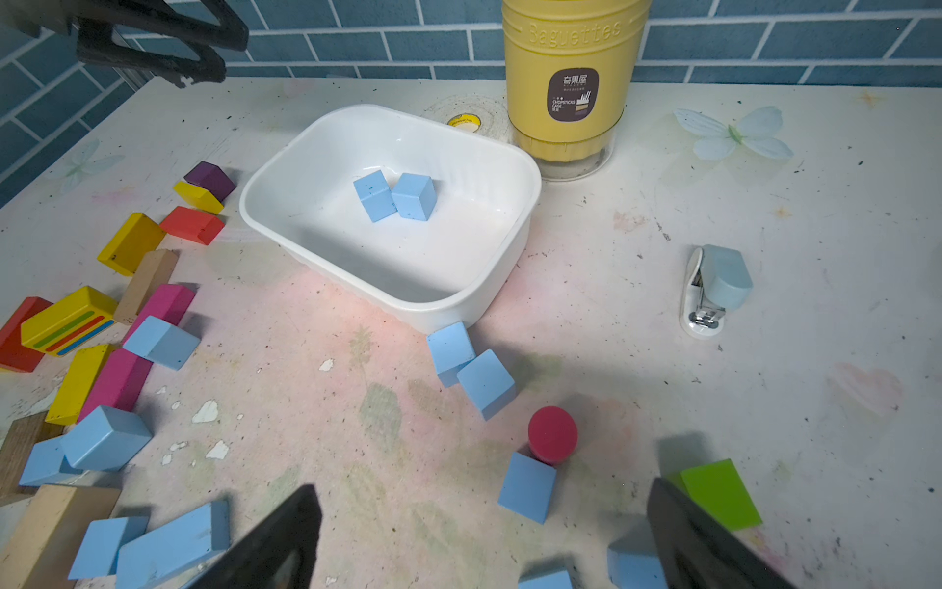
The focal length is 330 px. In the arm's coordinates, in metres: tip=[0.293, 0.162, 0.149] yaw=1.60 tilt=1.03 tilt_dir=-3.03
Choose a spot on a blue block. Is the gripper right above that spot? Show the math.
Blue block: pixel (528, 481)
Where the gripper would land: (505, 515)
Offset right in the picture ≈ 0.015 m
Offset up in the picture ≈ 0.017 m
Picture right, in the arm's axes = (cos(yaw), sin(yaw)) = (cos(1.60), sin(1.60)) = (-0.029, 1.000)
Picture up, in the arm's axes = (-sin(yaw), cos(yaw)) = (-1.000, -0.029)
Move = offset right × picture right + offset up × picture up = 0.015 × (-0.029, 1.000) + 0.017 × (-1.000, -0.029) = (-0.017, 0.015) m
Target = tip + move = (0.293, 0.162) + (-0.017, 0.015) = (0.276, 0.177) m
Distance to move = √((-0.017)² + 0.015²) = 0.023 m
Lined up (within 0.02 m)? 0.023 ≥ 0.02, so no
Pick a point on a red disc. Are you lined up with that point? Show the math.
Red disc: pixel (551, 432)
Where the gripper would land: (505, 515)
Offset right in the picture ≈ 0.031 m
Offset up in the picture ≈ 0.040 m
Picture right, in the arm's axes = (cos(yaw), sin(yaw)) = (cos(1.60), sin(1.60)) = (-0.029, 1.000)
Picture up, in the arm's axes = (-sin(yaw), cos(yaw)) = (-1.000, -0.029)
Move = offset right × picture right + offset up × picture up = 0.031 × (-0.029, 1.000) + 0.040 × (-1.000, -0.029) = (-0.041, 0.030) m
Target = tip + move = (0.293, 0.162) + (-0.041, 0.030) = (0.252, 0.192) m
Distance to move = √((-0.041)² + 0.030²) = 0.051 m
Lined up (within 0.02 m)? 0.051 ≥ 0.02, so no
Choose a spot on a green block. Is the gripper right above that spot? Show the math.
Green block: pixel (714, 485)
Where the gripper would land: (505, 515)
Offset right in the picture ≈ 0.116 m
Offset up in the picture ≈ 0.013 m
Picture right, in the arm's axes = (cos(yaw), sin(yaw)) = (cos(1.60), sin(1.60)) = (-0.029, 1.000)
Picture up, in the arm's axes = (-sin(yaw), cos(yaw)) = (-1.000, -0.029)
Move = offset right × picture right + offset up × picture up = 0.116 × (-0.029, 1.000) + 0.013 × (-1.000, -0.029) = (-0.016, 0.116) m
Target = tip + move = (0.293, 0.162) + (-0.016, 0.116) = (0.277, 0.278) m
Distance to move = √((-0.016)² + 0.116²) = 0.117 m
Lined up (within 0.02 m)? 0.117 ≥ 0.02, so no
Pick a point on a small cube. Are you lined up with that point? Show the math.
Small cube: pixel (449, 342)
Where the gripper would land: (505, 515)
Offset right in the picture ≈ -0.035 m
Offset up in the picture ≈ 0.098 m
Picture right, in the arm's axes = (cos(yaw), sin(yaw)) = (cos(1.60), sin(1.60)) = (-0.029, 1.000)
Picture up, in the arm's axes = (-sin(yaw), cos(yaw)) = (-1.000, -0.029)
Move = offset right × picture right + offset up × picture up = -0.035 × (-0.029, 1.000) + 0.098 × (-1.000, -0.029) = (-0.097, -0.038) m
Target = tip + move = (0.293, 0.162) + (-0.097, -0.038) = (0.196, 0.124) m
Distance to move = √((-0.097)² + (-0.038)²) = 0.104 m
Lined up (within 0.02 m)? 0.104 ≥ 0.02, so no
